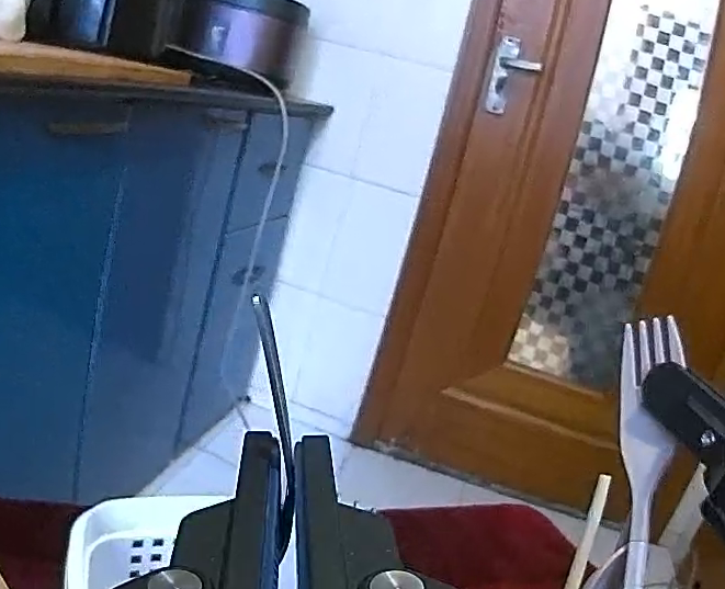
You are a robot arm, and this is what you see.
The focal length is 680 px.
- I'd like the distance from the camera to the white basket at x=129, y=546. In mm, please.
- It's roughly 281 mm from the lens.
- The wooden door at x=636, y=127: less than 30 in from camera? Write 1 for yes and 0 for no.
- 0
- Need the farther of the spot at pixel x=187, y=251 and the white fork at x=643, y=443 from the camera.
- The spot at pixel x=187, y=251, by depth.
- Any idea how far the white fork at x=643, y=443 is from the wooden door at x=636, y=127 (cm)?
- Around 136.1 cm.
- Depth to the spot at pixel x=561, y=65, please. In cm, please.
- About 139.7 cm.
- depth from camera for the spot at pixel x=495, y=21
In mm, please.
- Around 1402 mm.
